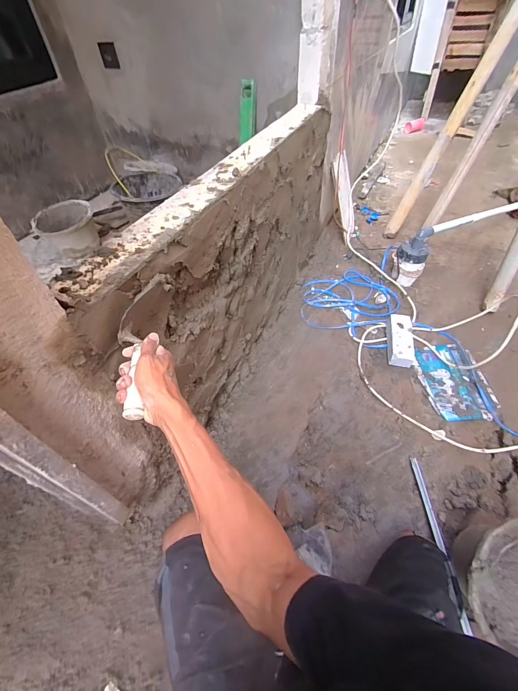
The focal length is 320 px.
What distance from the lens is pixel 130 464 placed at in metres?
0.64

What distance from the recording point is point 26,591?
0.62 m

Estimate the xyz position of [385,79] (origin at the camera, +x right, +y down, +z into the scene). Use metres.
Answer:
(0.851, -1.791, 2.140)

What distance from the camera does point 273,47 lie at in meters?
1.16

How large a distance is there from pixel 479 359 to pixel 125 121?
1.98 metres

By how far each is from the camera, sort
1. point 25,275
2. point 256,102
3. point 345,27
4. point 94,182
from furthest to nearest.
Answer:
1. point 94,182
2. point 256,102
3. point 345,27
4. point 25,275

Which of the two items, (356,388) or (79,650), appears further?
(356,388)

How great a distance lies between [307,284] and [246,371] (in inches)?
22.90

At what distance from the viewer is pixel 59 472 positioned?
1.501 feet

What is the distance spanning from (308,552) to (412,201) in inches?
63.87

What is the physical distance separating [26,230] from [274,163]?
1388mm

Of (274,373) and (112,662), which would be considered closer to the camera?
(112,662)

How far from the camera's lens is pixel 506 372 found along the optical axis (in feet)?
3.95

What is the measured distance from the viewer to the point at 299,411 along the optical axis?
41.58 inches

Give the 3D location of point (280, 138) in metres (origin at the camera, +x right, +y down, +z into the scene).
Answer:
(0.061, -0.579, 0.891)

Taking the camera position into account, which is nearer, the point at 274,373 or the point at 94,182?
the point at 274,373

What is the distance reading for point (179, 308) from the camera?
69.3cm

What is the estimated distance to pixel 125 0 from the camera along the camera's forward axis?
4.117 feet

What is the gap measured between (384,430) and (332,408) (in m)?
0.17

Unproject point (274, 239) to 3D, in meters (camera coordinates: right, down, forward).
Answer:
(0.054, -0.358, 1.071)

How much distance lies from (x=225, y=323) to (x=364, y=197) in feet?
5.45

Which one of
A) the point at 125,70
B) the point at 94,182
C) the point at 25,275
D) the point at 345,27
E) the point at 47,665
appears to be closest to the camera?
the point at 25,275

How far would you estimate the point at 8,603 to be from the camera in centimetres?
61.0
